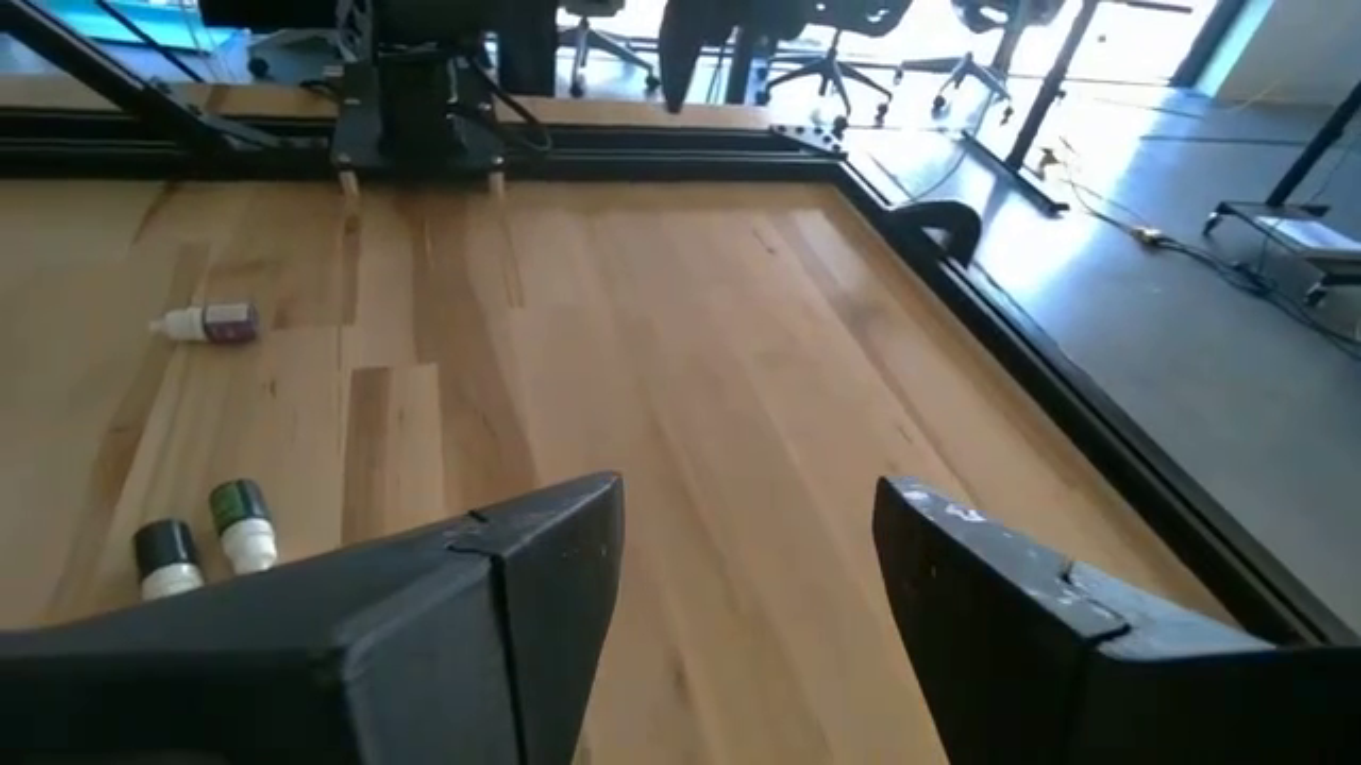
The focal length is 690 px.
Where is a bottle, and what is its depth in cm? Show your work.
Location: (224, 321)
Edge pixels: (149, 324), (258, 324)
Size in pixels = 258 − 149 = 109 px
Real size ≈ 6.2 cm
Distance = focal length × real size / size in pixels = 690 × 6.2 / 109 = 39.2 cm
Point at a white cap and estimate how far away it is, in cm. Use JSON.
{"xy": [247, 538], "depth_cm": 27.7}
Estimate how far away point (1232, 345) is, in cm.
224.5
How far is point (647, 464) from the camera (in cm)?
35.9
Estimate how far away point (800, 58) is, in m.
3.25
